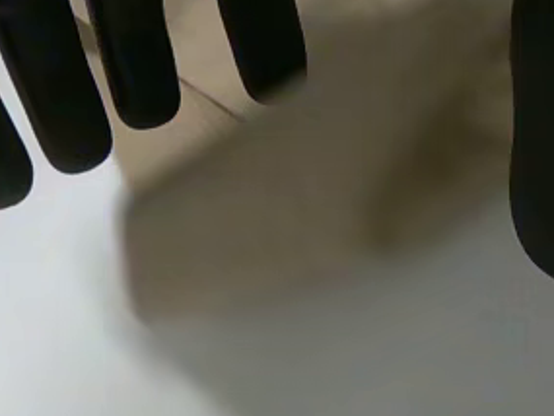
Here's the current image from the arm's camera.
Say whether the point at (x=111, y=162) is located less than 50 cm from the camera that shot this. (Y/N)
Y
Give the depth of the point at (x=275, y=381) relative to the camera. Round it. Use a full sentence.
In camera coordinates, the point at (x=275, y=381) has a depth of 16 cm.
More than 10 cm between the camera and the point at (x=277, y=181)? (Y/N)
Y
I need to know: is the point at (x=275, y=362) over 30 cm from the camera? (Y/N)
N
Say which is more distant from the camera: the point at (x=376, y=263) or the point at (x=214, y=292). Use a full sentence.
Of the point at (x=376, y=263) and the point at (x=214, y=292), the camera is farther from the point at (x=214, y=292).
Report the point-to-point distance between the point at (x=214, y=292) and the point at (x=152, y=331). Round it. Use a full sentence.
The actual distance between the point at (x=214, y=292) and the point at (x=152, y=331) is close to 2 cm.
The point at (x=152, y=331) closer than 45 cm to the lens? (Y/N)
Y
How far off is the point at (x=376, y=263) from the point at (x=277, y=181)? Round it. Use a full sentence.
Measured in 3D, the distance from the point at (x=277, y=181) to the point at (x=376, y=263) is 4 cm.
